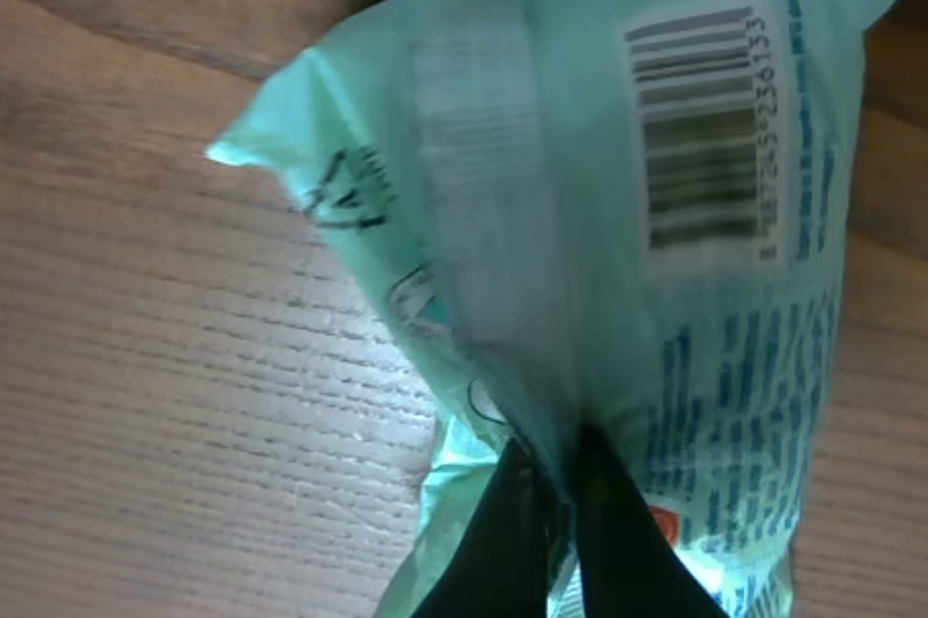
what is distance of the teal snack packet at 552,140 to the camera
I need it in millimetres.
75
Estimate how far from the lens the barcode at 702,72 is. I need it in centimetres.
7.3
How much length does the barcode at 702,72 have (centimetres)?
2.7
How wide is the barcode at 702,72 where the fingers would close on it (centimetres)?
1.5
